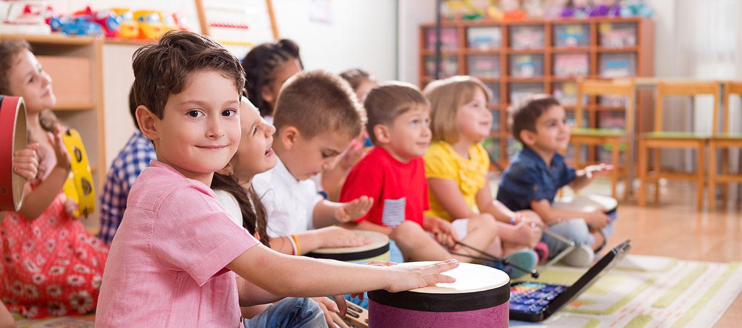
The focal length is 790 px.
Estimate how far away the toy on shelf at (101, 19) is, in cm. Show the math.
Edges: (79, 10), (117, 36)
Actual size: about 21.1 cm
Size in the image = sqrt((117 - 79)^2 + (36 - 10)^2) = 46 px
Distance from the camera = focal length * actual size / size in the image = 790 * 21.1 / 46 = 362.4 cm
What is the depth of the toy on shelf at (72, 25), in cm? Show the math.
Edges: (49, 25), (101, 26)
Actual size: about 22.9 cm
Size in the image = sqrt((101 - 49)^2 + (26 - 25)^2) = 52 px
Distance from the camera = focal length * actual size / size in the image = 790 * 22.9 / 52 = 347.9 cm
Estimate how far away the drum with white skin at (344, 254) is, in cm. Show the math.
Edges: (304, 254), (390, 254)
Actual size: about 20.5 cm
Size in the image = 390 - 304 = 86 px
Distance from the camera = focal length * actual size / size in the image = 790 * 20.5 / 86 = 188.3 cm
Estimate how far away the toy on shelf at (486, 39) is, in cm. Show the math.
Edges: (466, 38), (501, 38)
Actual size: about 30.8 cm
Size in the image = 501 - 466 = 35 px
Distance from the camera = focal length * actual size / size in the image = 790 * 30.8 / 35 = 695.2 cm
